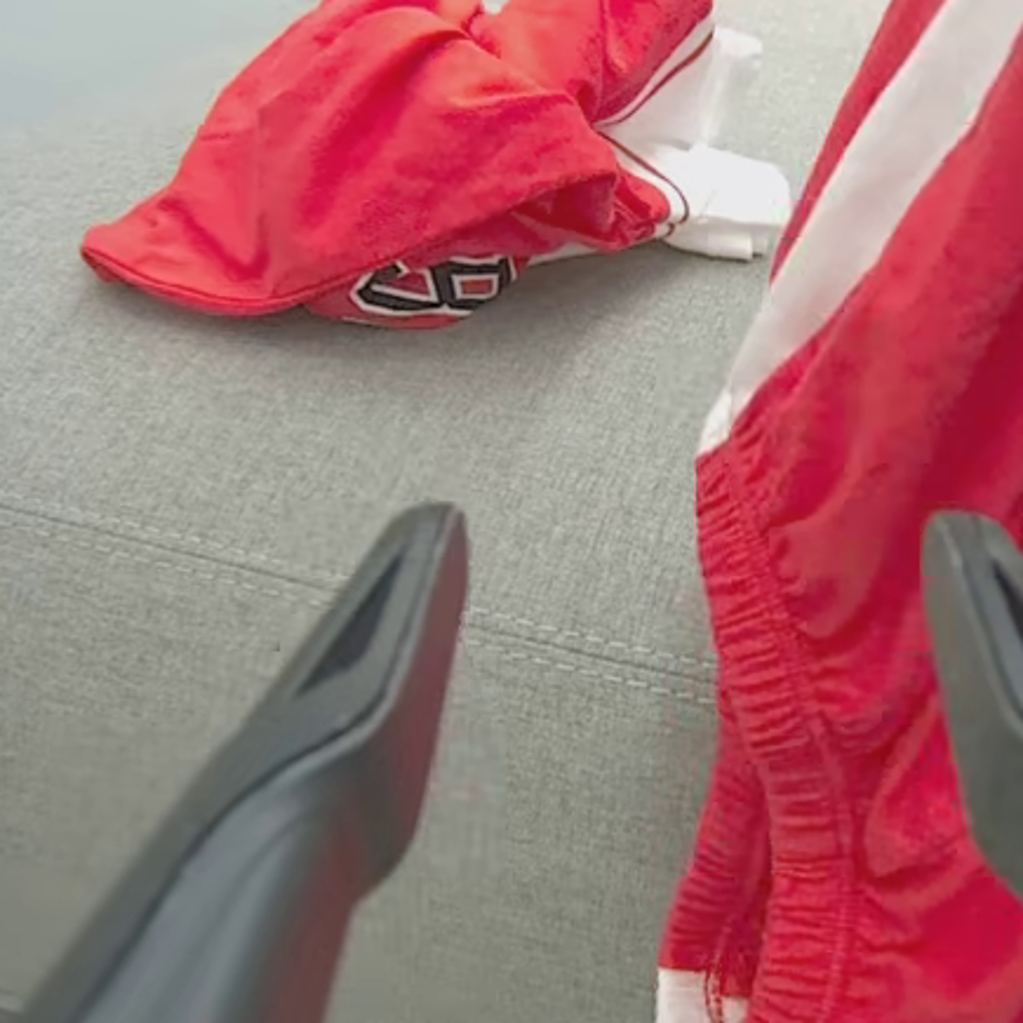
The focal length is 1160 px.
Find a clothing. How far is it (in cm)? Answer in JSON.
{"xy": [440, 139], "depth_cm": 31.2}
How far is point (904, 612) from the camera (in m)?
0.187
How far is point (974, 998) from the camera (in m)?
0.193
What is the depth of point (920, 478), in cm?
18.2
